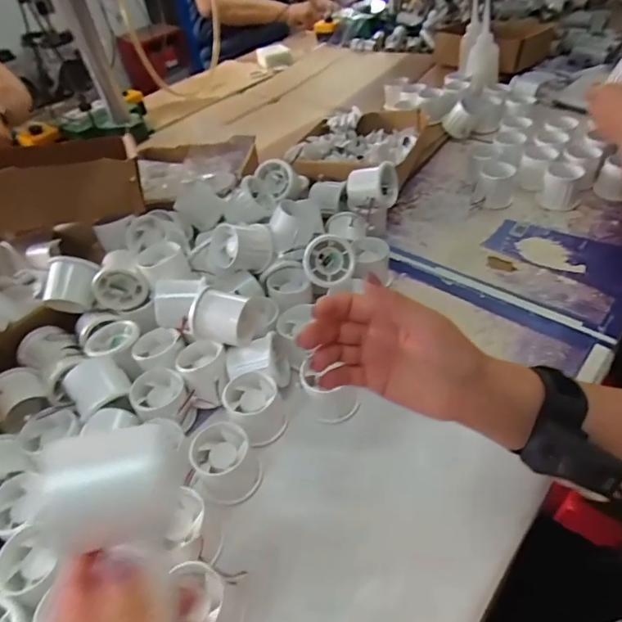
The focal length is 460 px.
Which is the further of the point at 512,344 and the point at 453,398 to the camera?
the point at 512,344

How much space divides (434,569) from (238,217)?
42.9 centimetres

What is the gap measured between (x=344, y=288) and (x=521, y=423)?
0.248 metres

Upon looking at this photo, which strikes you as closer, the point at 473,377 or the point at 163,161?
the point at 473,377

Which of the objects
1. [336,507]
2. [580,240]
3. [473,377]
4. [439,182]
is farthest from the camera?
[439,182]

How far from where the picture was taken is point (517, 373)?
32.9cm

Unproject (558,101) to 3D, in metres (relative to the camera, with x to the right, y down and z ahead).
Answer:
(0.503, -0.425, 0.938)

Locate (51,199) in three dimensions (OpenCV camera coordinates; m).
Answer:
(-0.307, -0.132, 0.546)

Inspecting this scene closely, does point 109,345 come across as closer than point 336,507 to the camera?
No

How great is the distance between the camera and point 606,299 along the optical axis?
0.538 meters

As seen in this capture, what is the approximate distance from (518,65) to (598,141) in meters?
0.426

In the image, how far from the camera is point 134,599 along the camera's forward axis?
8.22 inches

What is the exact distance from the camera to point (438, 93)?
888mm

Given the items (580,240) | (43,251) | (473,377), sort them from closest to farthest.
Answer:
(473,377)
(43,251)
(580,240)

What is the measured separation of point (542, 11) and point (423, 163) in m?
0.734

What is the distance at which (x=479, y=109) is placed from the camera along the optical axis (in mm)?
839

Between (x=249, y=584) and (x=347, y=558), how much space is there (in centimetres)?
8.0

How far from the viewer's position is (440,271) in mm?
602

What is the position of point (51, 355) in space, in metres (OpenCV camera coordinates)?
(-0.284, 0.049, 0.507)

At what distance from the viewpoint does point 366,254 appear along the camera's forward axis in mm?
583

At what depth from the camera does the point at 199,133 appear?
41.18 inches

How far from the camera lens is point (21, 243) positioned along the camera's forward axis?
1.981 ft

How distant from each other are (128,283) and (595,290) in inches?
21.60
